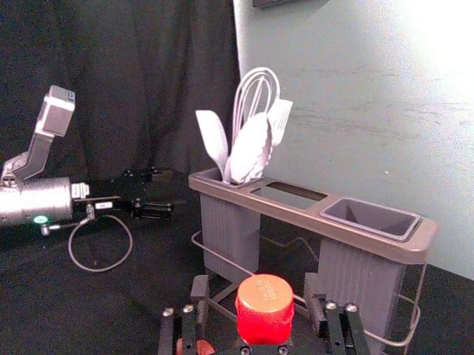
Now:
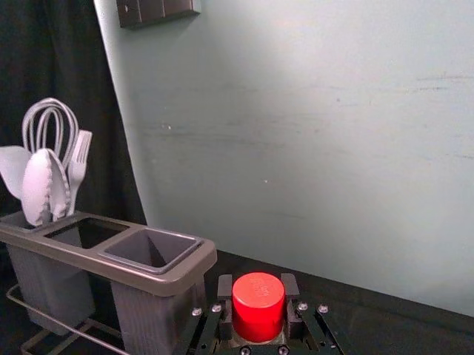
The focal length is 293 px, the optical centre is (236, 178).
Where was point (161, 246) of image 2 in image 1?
[362, 216]
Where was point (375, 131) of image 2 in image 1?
out of view
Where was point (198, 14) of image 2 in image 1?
out of view
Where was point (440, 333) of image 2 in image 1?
out of view
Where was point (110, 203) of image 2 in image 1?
hidden
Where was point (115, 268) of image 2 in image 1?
[344, 230]
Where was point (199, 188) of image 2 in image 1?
[308, 171]
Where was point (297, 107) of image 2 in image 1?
[442, 95]
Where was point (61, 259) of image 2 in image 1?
[273, 215]
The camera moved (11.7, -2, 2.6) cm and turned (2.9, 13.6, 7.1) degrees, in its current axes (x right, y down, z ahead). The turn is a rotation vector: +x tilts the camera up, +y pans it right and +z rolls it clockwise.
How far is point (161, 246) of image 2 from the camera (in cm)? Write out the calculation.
Match in image 1: (362, 216)
Lens distortion: small
Without the rotation = (362, 216) rotated by (-2.9, -13.6, -7.1) degrees = (291, 217)
Disparity in x = 291 − 161 = 130 px
Pixels from centre = 291 − 236 = 55 px
Depth = (focal length × move right − pixels from centre × move ahead) ÷ disparity = (293 × 11.7 − 55 × 2.6) ÷ 130 = (3428.1 − 143) ÷ 130 = 3285.1 ÷ 130 = 25.3 cm
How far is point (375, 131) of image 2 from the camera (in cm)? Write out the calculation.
Match in image 1: out of view, so can't triangulate
Depth ≈ 61.6 cm
